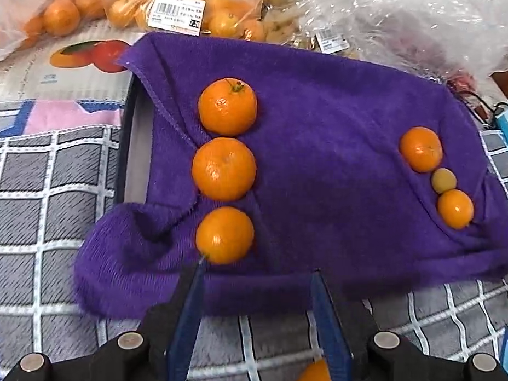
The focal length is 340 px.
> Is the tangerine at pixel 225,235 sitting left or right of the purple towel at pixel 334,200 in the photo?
left
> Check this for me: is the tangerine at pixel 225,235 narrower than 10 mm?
No.
